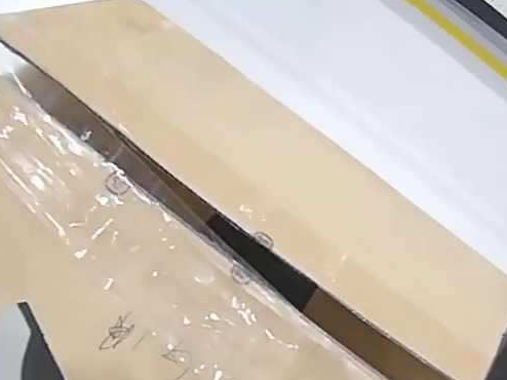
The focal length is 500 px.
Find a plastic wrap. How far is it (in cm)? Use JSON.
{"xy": [203, 331], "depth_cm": 20.1}
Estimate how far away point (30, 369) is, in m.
0.10
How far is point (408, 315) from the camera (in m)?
0.23
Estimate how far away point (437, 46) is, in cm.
194.7
